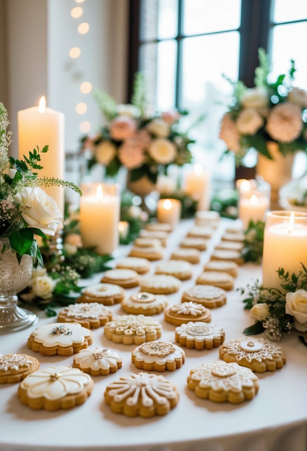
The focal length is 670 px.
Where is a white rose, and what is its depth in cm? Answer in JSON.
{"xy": [39, 210], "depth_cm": 99.3}
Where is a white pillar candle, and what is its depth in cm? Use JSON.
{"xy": [42, 135], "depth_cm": 114.0}
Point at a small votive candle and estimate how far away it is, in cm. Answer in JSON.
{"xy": [169, 211], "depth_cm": 160.9}
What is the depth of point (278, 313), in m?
1.060
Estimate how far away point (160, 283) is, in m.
1.194
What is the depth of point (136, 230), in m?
1.534
